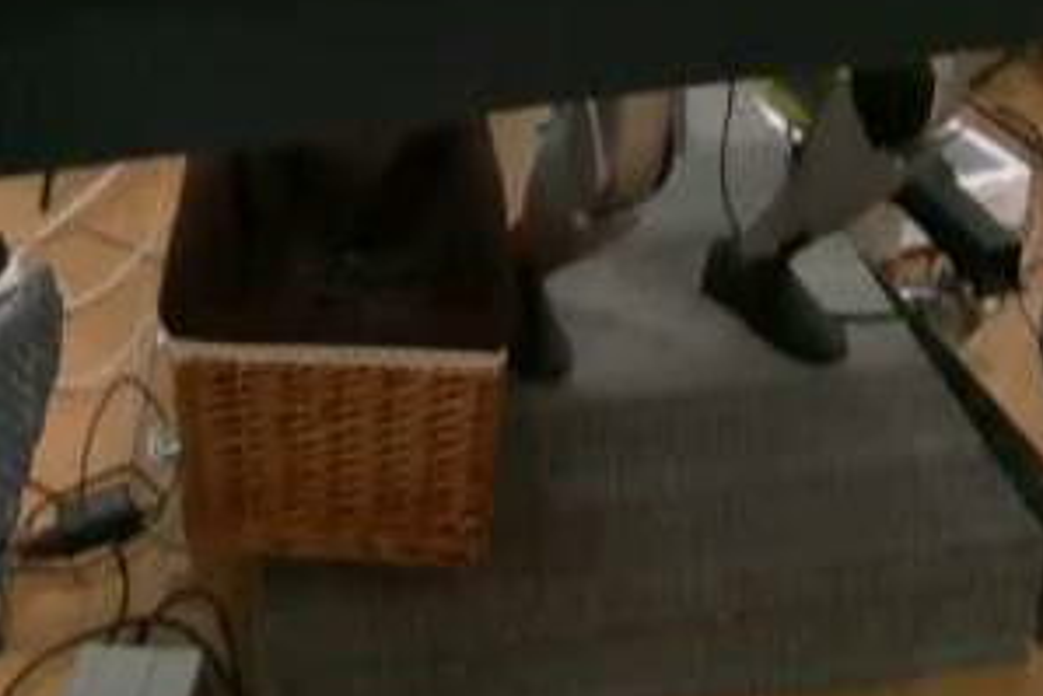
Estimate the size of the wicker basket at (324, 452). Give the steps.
Actual size ≈ 28.4 cm
Edge pixels: (183, 448), (494, 459)
Size in pixels = √((494 - 183)² + (459 - 448)²) = 311 px
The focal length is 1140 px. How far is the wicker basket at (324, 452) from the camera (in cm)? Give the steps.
Depth = focal length · actual size / size in pixels = 1140 · 28.4 / 311 = 104.1 cm
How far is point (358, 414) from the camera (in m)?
1.022
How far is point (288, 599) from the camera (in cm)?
107.0
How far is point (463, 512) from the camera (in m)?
1.071
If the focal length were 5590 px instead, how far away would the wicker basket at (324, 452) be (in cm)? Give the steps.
Depth = focal length · actual size / size in pixels = 5590 · 28.4 / 311 = 510.5 cm
